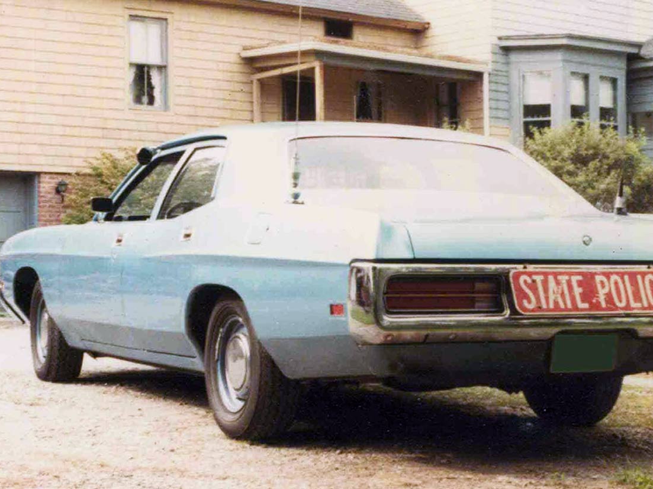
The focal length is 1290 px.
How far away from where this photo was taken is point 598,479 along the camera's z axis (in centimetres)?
508

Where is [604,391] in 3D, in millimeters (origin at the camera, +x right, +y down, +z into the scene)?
(1427, 756, 6606)

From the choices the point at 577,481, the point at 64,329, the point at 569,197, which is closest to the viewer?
the point at 577,481

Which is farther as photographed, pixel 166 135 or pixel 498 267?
pixel 166 135

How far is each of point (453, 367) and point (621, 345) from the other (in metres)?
0.75

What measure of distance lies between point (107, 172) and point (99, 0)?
316cm

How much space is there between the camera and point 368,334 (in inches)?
195

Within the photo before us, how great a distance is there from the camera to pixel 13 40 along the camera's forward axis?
1996cm

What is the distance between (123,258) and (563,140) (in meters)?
15.6

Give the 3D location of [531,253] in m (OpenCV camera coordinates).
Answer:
(0.82, 0.04, 5.17)

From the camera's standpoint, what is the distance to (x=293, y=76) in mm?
22831

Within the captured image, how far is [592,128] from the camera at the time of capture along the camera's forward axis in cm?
2192

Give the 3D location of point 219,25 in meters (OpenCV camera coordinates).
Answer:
(-1.82, -3.75, 22.17)

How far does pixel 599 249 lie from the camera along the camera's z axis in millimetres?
5300

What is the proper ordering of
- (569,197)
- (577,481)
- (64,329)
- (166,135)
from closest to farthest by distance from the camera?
(577,481)
(569,197)
(64,329)
(166,135)

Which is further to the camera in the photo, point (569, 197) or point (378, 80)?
point (378, 80)

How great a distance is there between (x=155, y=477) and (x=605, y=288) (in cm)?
196

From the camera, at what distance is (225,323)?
6.13 metres

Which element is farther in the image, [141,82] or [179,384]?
[141,82]

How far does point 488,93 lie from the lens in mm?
24063

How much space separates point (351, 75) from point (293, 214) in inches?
731

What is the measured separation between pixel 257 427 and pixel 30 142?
15.0 metres

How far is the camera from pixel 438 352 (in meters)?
5.04
